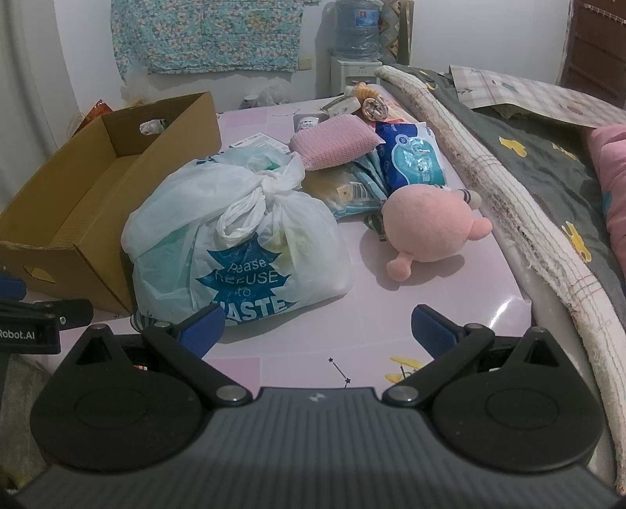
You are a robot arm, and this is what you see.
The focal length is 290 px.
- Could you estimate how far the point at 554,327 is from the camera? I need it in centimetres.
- Depth: 22.7 centimetres.
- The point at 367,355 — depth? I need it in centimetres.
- 25.1 centimetres or so.
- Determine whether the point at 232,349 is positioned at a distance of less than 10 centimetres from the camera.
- no
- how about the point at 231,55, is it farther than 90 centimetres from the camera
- yes
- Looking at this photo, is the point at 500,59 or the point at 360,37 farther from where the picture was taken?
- It would be the point at 500,59.
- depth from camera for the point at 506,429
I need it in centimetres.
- Looks like 4.3 centimetres.
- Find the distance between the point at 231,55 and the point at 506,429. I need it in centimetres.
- About 188.3 centimetres, straight-line.
